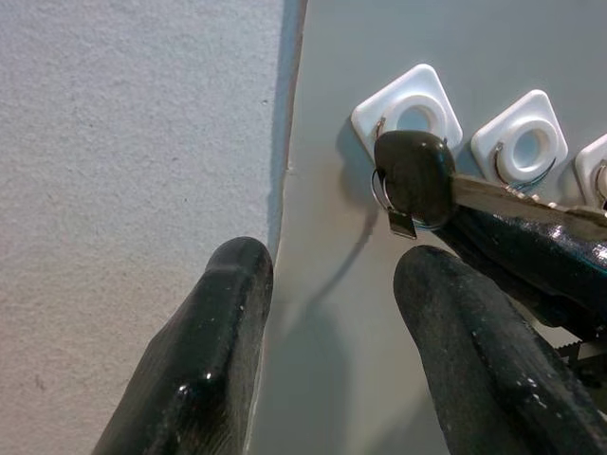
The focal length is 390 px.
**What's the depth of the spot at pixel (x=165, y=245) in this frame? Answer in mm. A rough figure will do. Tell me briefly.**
The depth is 170 millimetres.

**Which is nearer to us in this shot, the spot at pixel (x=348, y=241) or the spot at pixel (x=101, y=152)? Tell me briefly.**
Pretty sure it's the spot at pixel (x=101, y=152).

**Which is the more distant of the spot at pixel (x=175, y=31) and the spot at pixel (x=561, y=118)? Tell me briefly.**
I'd go with the spot at pixel (x=561, y=118).

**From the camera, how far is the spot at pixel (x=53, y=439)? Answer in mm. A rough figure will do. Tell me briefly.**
I'd say 187 millimetres.

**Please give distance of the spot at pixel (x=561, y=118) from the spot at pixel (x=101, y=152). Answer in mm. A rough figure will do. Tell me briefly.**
That's roughly 214 millimetres.

